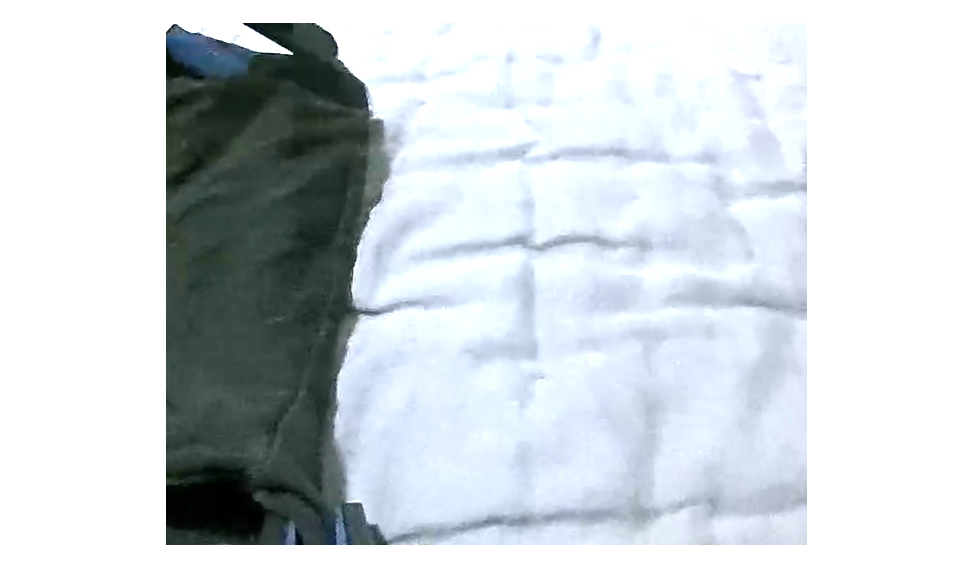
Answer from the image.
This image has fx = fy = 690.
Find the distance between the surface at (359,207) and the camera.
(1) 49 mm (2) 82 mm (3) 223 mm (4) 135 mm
3
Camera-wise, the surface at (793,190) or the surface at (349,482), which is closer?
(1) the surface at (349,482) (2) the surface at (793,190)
1
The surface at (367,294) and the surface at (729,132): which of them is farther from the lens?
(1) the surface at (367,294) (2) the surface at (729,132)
2
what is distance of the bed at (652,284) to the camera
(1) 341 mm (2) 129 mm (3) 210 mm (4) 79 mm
3
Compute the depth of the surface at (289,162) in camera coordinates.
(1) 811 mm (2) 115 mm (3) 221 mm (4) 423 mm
3
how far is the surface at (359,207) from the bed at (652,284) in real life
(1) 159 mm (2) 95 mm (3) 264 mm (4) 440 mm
2
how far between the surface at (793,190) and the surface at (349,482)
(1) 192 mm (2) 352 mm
1
